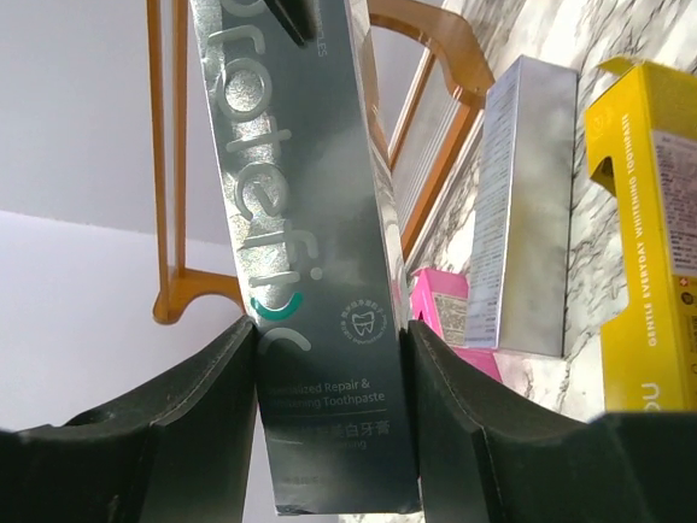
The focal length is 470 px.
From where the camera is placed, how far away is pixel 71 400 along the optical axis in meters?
0.700

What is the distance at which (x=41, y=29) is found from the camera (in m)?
0.646

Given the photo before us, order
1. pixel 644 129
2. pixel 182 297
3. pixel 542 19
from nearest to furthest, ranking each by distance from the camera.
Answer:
pixel 644 129 < pixel 542 19 < pixel 182 297

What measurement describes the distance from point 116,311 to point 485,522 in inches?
33.82

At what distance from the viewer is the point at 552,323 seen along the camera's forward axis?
0.245 metres

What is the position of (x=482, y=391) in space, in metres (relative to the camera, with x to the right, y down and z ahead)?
(0.025, 0.024, 0.086)

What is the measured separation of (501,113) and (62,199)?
85.8 cm

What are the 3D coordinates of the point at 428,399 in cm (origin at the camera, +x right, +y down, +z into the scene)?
(1.7, 3.0, 10.1)

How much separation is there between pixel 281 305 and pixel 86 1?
0.685 m

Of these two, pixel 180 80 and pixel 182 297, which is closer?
pixel 180 80

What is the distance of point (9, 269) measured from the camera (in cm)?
81.4

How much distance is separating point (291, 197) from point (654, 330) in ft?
0.395

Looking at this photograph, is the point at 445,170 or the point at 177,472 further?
the point at 445,170

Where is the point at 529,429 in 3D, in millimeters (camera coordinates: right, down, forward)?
(25, 23, 64)

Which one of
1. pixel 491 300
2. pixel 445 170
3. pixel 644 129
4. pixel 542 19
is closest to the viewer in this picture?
pixel 644 129

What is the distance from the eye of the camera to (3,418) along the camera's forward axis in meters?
0.663

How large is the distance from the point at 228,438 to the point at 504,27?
409 millimetres

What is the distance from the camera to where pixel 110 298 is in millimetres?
826

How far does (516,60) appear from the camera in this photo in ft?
0.894

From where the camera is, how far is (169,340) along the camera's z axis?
0.803 meters

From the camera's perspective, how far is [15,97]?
0.720m

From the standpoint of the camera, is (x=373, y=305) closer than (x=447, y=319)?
Yes

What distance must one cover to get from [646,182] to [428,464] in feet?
0.411
